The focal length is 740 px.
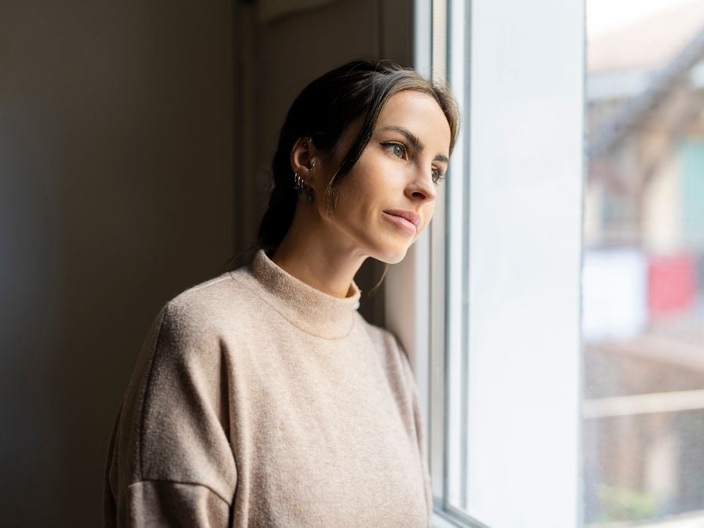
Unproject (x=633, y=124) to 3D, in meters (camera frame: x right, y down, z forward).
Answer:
(0.90, -0.45, 2.37)

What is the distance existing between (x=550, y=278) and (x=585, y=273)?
0.06 m

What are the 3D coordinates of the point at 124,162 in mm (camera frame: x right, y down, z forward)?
(-401, -179, 1306)

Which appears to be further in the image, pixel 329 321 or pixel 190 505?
pixel 329 321

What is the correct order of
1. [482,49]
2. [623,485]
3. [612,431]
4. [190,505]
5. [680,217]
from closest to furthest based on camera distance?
[190,505] < [482,49] < [623,485] < [612,431] < [680,217]

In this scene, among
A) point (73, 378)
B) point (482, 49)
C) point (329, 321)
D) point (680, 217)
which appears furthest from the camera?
point (680, 217)

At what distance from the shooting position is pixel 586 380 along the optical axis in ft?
3.81

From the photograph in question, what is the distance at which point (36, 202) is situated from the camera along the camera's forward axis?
123cm

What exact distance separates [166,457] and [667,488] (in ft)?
4.07

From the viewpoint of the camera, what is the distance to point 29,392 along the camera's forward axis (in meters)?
1.25

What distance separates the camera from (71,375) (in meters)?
1.28

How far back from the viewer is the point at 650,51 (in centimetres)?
182

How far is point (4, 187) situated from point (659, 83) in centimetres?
146

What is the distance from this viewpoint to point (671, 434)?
1.90 m

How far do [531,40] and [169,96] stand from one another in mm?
651

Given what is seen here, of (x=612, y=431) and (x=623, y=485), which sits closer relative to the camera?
(x=623, y=485)

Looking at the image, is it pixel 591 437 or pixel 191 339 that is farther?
pixel 591 437

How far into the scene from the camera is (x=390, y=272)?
108cm

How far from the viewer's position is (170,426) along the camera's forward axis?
2.46 feet

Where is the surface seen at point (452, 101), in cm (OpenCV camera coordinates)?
(12, -20, 92)

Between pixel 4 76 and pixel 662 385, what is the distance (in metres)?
2.66

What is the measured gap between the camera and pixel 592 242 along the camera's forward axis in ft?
10.5

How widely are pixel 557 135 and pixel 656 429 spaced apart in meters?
1.37
